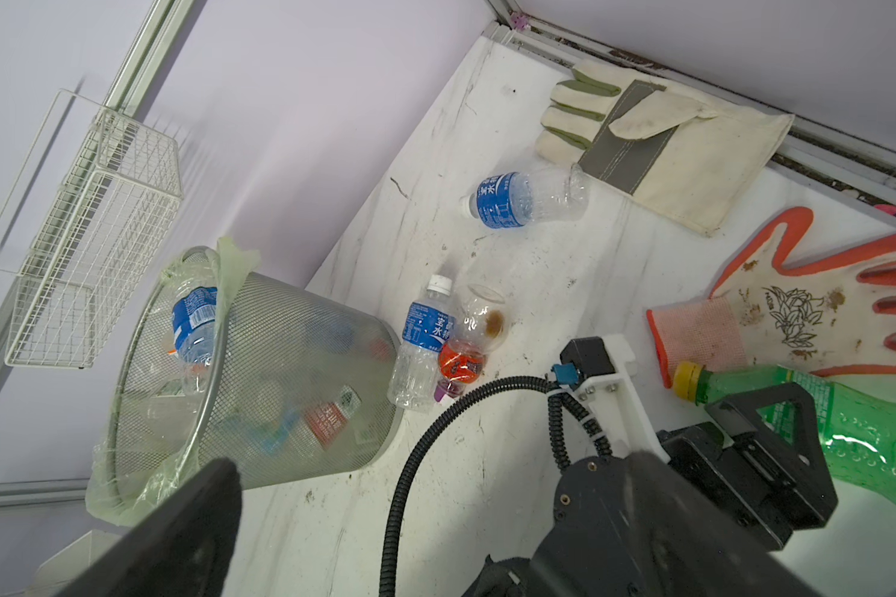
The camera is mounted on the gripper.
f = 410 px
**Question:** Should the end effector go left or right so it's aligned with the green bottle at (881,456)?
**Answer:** right

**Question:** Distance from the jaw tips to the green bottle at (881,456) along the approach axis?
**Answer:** 10.7 cm

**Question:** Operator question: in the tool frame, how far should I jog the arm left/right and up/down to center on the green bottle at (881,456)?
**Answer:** right by 28.8 cm, down by 14.0 cm

